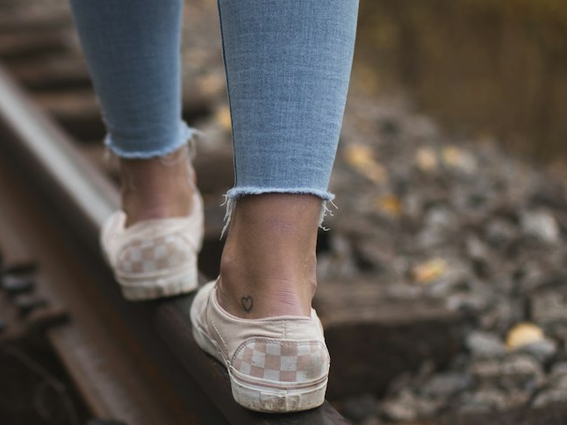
[request] Determine the physical width of the checkerboard pattern sneaker at column 264, row 354. Roughly is fine.
[reply] 8 cm
[request] Depth to the sneaker sole at column 264, row 392, please. Roughly is fine.
[reply] 147 cm
